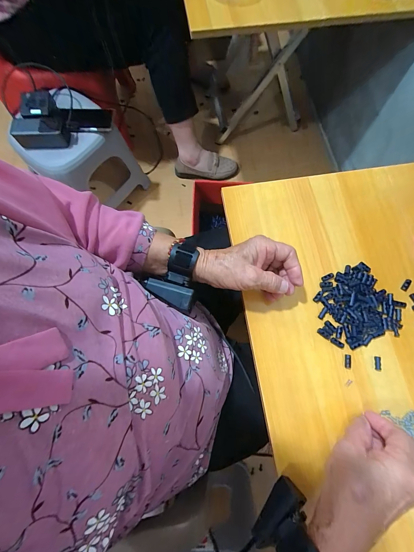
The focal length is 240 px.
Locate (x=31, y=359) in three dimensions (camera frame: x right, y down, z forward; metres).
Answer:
(-0.130, 0.062, 0.178)

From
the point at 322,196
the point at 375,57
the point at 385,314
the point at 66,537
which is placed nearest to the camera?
the point at 66,537

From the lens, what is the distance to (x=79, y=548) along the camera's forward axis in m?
0.191

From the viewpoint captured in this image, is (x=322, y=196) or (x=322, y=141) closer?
(x=322, y=196)

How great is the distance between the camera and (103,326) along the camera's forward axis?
0.239 metres

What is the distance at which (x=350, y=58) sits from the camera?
0.708 metres

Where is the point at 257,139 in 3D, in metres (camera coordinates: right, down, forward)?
(0.230, -0.620, 1.084)

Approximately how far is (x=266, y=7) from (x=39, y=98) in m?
0.626

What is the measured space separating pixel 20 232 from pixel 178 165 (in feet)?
2.778

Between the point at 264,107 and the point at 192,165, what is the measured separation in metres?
0.516

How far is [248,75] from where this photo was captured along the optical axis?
1128 millimetres

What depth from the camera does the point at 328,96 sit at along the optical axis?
86.4 centimetres

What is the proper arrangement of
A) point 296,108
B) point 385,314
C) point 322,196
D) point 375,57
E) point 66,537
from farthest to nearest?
point 296,108, point 375,57, point 322,196, point 385,314, point 66,537

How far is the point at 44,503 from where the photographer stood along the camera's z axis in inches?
6.61

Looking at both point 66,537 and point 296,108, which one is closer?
point 66,537

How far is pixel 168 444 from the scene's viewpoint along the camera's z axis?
252 millimetres

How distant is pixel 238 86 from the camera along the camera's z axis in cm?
119.4

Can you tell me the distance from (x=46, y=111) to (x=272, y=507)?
96.8 cm

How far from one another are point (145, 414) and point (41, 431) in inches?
3.38

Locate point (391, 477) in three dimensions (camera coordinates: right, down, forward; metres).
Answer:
(0.183, 0.200, 0.238)

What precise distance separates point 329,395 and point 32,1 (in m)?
1.023

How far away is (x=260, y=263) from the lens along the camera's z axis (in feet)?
1.041
